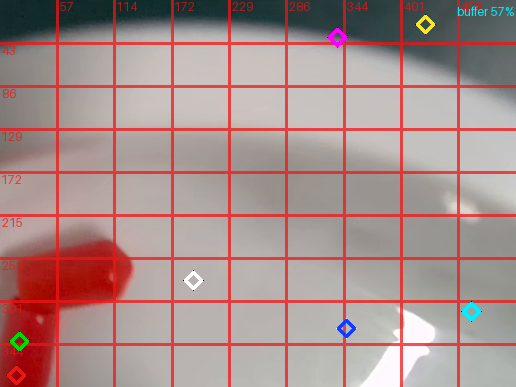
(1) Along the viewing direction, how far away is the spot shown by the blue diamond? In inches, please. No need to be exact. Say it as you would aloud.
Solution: Four inches
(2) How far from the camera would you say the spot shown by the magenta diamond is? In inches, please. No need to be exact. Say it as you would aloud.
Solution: Four inches
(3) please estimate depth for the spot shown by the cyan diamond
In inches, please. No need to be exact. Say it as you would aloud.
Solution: Four inches
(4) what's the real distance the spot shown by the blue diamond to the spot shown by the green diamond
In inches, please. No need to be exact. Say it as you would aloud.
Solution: Two inches
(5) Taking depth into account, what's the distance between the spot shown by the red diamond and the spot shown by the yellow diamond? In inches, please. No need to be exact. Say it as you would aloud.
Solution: Four inches
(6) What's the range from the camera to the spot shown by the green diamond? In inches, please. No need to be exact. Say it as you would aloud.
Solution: Three inches
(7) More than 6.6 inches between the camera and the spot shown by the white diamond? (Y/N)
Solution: N
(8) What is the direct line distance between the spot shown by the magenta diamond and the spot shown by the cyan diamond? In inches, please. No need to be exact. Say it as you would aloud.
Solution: Two inches
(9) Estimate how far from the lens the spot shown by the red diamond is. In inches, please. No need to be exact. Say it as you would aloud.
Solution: Three inches
